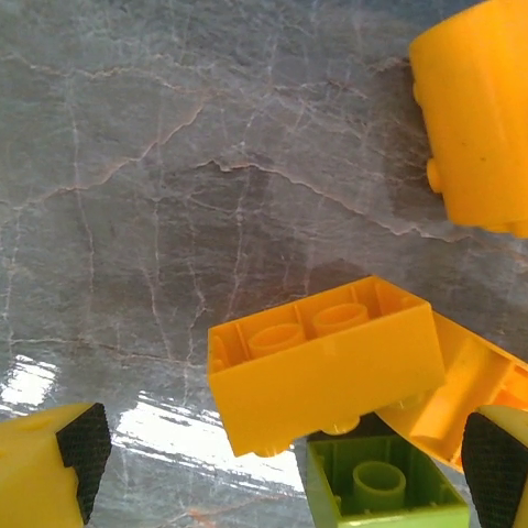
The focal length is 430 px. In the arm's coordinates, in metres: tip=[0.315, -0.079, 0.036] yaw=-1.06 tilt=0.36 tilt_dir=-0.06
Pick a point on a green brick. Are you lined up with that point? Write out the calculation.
Green brick: pixel (380, 484)
Where the gripper would land: (286, 425)
Offset right in the image ~ 0.028 m
Offset up in the image ~ -0.028 m
Image right, in the arm's axes = (cos(yaw), sin(yaw)) = (cos(-1.06), sin(-1.06)) = (0.489, -0.872)
Image up, in the arm's axes = (-sin(yaw), cos(yaw)) = (0.872, 0.489)
Move = offset right * image right + offset up * image up = 0.028 * (0.489, -0.872) + (-0.028) * (0.872, 0.489) = (-0.011, -0.038) m
Goal = tip + move = (0.315, -0.079) + (-0.011, -0.038) = (0.304, -0.117) m
Length of the move = sqrt((-0.011)**2 + (-0.038)**2) = 0.040 m
Lined up (within 0.02 m)? 0.040 >= 0.02, so no
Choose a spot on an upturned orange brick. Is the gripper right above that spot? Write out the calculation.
Upturned orange brick: pixel (325, 369)
Where the gripper would land: (286, 425)
Offset right in the image ~ 0.007 m
Offset up in the image ~ 0.014 m
Image right, in the arm's axes = (cos(yaw), sin(yaw)) = (cos(-1.06), sin(-1.06)) = (0.489, -0.872)
Image up, in the arm's axes = (-sin(yaw), cos(yaw)) = (0.872, 0.489)
Move = offset right * image right + offset up * image up = 0.007 * (0.489, -0.872) + 0.014 * (0.872, 0.489) = (0.016, 0.001) m
Goal = tip + move = (0.315, -0.079) + (0.016, 0.001) = (0.331, -0.078) m
Length of the move = sqrt(0.016**2 + 0.001**2) = 0.016 m
Lined up (within 0.02 m)? 0.016 < 0.02, so yes
